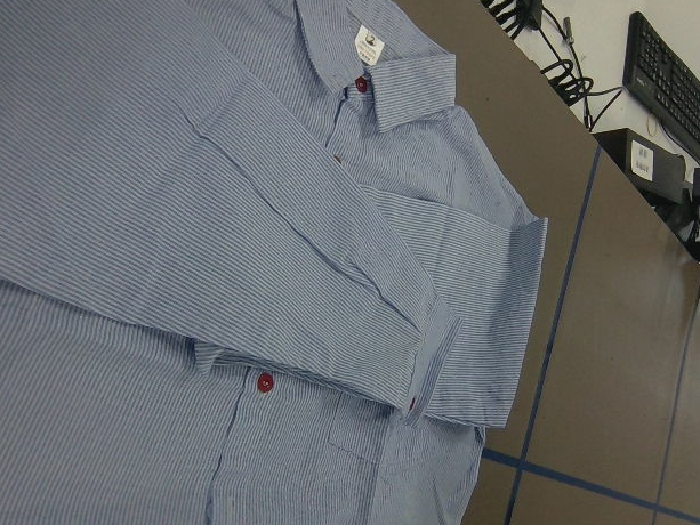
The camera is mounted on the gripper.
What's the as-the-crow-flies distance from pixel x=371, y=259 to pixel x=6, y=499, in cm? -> around 27.4 cm
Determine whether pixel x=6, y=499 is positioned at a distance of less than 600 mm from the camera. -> yes
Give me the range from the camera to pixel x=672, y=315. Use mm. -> around 838 mm
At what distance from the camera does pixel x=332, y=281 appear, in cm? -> around 40.0 cm
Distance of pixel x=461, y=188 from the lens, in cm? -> around 49.8 cm
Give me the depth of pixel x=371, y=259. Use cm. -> around 41.9 cm
